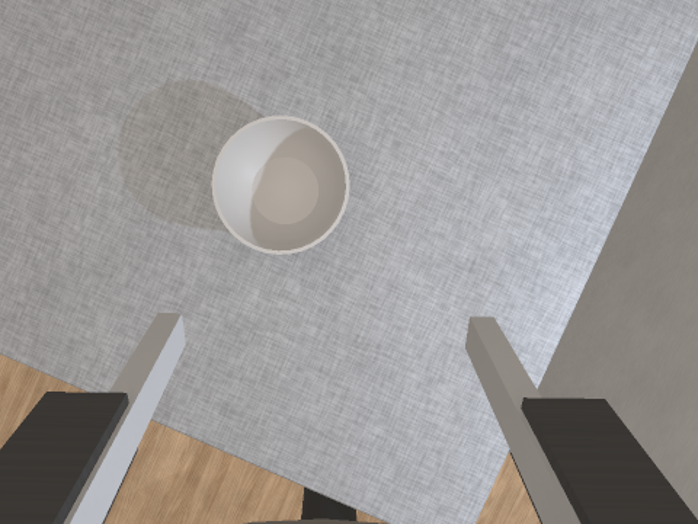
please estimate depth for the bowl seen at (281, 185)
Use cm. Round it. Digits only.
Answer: 42
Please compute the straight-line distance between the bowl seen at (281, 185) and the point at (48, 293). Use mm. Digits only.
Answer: 231
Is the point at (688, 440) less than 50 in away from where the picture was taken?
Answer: yep
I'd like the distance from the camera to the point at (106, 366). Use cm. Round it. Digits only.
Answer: 43
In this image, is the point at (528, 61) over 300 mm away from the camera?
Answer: yep
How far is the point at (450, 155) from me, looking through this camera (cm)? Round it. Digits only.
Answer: 43
